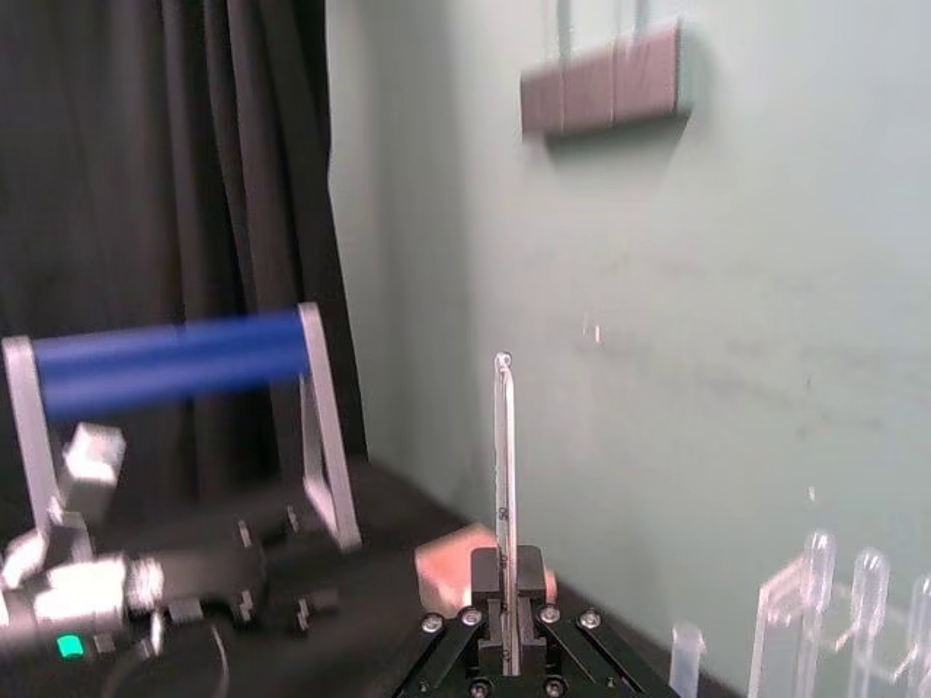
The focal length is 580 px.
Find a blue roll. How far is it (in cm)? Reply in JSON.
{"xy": [108, 371], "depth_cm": 56.7}
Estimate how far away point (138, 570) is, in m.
0.431
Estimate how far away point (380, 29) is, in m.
1.170
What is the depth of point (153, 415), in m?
1.127
